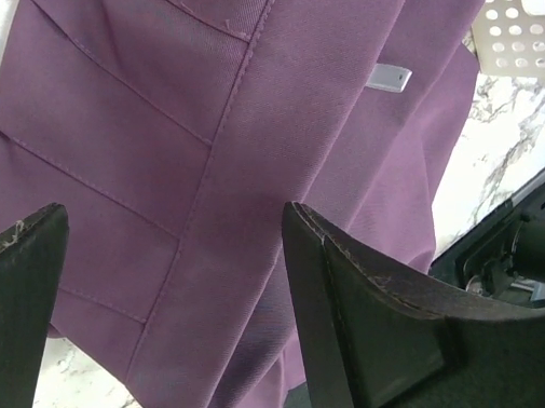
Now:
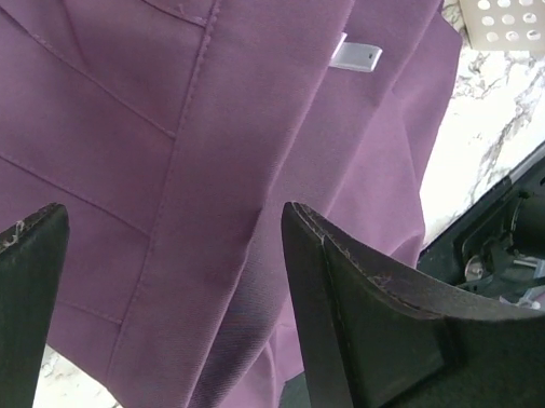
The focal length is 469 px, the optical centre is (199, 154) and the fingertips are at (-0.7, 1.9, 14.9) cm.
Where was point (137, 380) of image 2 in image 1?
[158, 380]
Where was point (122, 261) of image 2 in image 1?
[150, 262]
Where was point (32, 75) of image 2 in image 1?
[71, 78]
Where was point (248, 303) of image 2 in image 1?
[271, 308]
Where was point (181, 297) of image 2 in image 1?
[208, 299]
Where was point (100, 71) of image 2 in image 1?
[138, 79]
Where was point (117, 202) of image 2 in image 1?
[147, 205]
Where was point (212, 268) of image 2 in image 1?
[239, 272]
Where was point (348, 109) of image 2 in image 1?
[374, 127]
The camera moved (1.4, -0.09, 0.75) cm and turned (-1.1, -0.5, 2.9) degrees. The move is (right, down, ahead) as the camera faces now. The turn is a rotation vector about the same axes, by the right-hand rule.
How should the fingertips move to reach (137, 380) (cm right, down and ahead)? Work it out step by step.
Same point in image 1: (158, 380)
Lens distortion: small
Without the rotation = (158, 380) rotated by (1.1, 0.5, -2.9) degrees = (174, 371)
Disparity in x = 174 - 137 = 37 px
Pixels from centre = 174 - 199 = -25 px
Depth = (focal length * move right - pixels from centre * move ahead) / disparity = (469 * 1.4 - (-25) * 0.75) / 37 = (656.6 - (-18.75)) / 37 = 675.35 / 37 = 18.3 cm
Right of the camera = (x - centre x) * depth / focal length = (137 - 199) * 18.3 / 469 = -2.4 cm
Down from the camera = (y - centre y) * depth / focal length = (380 - 154) * 18.3 / 469 = 8.8 cm
From the fingertips = (right, down, depth) - fingertips = (-2.4, 8.8, 18.3) - (-0.7, 1.9, 14.9) = (-1.7, 6.9, 3.4) cm
Between the fingers? no
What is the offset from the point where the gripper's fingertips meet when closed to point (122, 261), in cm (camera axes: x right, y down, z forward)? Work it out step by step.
Same point in image 1: (150, 262)
Lens distortion: small
Without the rotation = (150, 262) rotated by (1.1, 0.5, -2.9) degrees = (160, 255)
Disparity in x = 160 - 122 = 38 px
Pixels from centre = 160 - 199 = -39 px
Depth = (focal length * move right - pixels from centre * move ahead) / disparity = (469 * 1.4 - (-39) * 0.75) / 38 = (656.6 - (-29.25)) / 38 = 685.85 / 38 = 18.0 cm
Right of the camera = (x - centre x) * depth / focal length = (122 - 199) * 18.0 / 469 = -3.0 cm
Down from the camera = (y - centre y) * depth / focal length = (261 - 154) * 18.0 / 469 = 4.1 cm
From the fingertips = (right, down, depth) - fingertips = (-3.0, 4.1, 18.0) - (-0.7, 1.9, 14.9) = (-2.3, 2.2, 3.1) cm
Between the fingers? no
